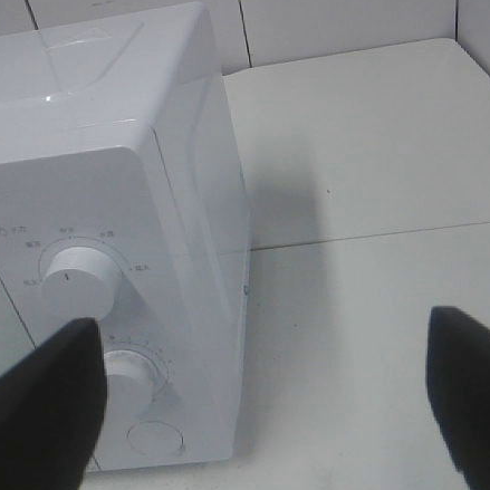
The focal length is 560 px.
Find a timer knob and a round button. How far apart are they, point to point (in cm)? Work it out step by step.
Timer knob: pixel (83, 278), depth ≈ 27.1 cm
Round button: pixel (133, 375), depth ≈ 31.1 cm
Offset in the image plane ≈ 6.1 cm
Depth offset = 31.1 - 27.1 = 4.0 cm
Total distance = √(offset in the image plane² + depth offset²) = √(6.1² + 4.0²) = 7.3 cm
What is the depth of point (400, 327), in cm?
46.1
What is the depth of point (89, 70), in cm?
34.7
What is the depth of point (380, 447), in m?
0.383
